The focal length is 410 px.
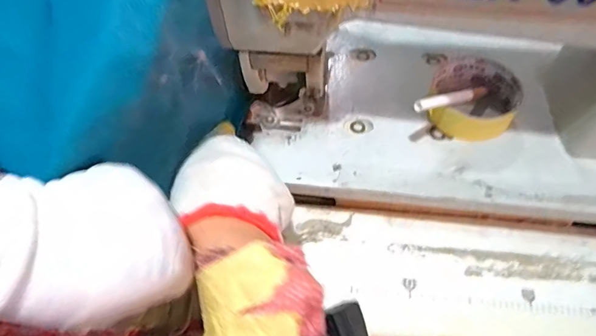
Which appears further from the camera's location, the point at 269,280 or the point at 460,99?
the point at 460,99

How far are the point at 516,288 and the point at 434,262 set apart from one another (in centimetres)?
7.1

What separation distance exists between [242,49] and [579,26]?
23.7 centimetres

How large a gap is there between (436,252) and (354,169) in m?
0.110

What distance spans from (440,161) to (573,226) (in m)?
0.148

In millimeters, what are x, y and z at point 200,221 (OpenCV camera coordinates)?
(-59, 33, 247)

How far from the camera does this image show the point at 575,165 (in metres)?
0.355

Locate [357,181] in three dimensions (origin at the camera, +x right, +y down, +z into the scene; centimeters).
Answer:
(5.2, 1.1, 35.5)

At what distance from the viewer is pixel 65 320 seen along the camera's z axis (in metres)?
0.185

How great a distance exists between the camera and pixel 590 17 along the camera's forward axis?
0.256 metres

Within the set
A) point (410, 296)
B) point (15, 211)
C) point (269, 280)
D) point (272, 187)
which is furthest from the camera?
point (410, 296)

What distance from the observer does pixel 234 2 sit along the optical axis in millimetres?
287

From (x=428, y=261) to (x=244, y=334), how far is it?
8.51 inches

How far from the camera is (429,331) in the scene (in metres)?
0.333

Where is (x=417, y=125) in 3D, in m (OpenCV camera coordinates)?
(0.114, -0.040, 0.385)

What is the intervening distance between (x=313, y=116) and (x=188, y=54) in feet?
0.455

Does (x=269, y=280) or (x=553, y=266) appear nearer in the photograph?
(x=269, y=280)

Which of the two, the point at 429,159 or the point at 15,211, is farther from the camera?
the point at 429,159

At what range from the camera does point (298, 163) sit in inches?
14.39

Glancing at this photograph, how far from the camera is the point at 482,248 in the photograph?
37.3 cm

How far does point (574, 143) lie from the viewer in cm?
35.2

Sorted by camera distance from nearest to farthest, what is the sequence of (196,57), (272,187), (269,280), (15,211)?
(15,211)
(269,280)
(272,187)
(196,57)

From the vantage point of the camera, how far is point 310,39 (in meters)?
0.305
